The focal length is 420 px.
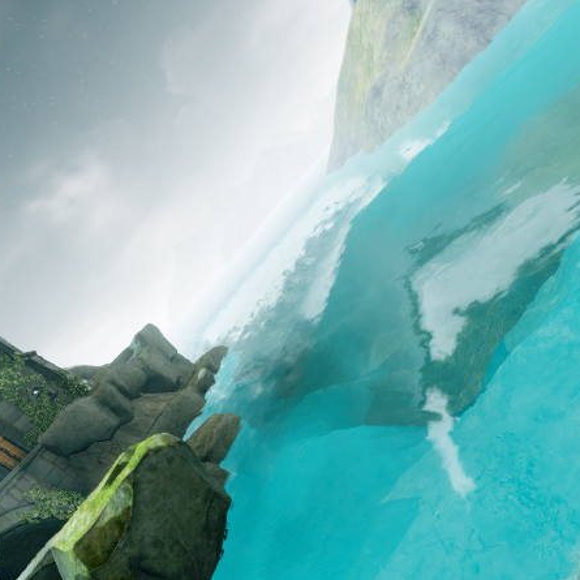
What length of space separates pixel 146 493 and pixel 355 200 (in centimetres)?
5053

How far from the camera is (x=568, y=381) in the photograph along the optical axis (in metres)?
5.60

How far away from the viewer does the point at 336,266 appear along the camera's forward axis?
4169 cm

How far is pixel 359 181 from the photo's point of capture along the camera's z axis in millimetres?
55064

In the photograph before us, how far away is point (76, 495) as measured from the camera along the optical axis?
17.7 metres

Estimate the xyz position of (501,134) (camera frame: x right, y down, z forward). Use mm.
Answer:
(13015, -9358, 26554)

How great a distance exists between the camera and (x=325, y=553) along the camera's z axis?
293 inches

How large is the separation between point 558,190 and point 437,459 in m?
20.3

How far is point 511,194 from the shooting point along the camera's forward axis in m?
23.7

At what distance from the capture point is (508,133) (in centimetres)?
2616

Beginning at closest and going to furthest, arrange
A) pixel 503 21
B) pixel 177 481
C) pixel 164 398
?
pixel 177 481 → pixel 164 398 → pixel 503 21

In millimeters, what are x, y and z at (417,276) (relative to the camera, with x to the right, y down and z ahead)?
(8907, -756, 29072)

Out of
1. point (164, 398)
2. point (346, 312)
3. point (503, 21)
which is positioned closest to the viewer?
point (164, 398)

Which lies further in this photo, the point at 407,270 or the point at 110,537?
the point at 407,270

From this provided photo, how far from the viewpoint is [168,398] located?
983 inches

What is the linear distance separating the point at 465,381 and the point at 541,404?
40.7 feet

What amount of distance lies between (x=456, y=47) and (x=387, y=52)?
1042cm

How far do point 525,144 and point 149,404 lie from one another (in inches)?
1052

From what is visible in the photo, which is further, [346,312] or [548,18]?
[346,312]

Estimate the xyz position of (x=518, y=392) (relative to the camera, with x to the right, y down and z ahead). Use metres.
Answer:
(3.51, 1.60, 6.21)

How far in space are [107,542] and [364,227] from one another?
120ft

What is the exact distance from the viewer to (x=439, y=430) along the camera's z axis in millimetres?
10471

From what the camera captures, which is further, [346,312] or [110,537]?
[346,312]
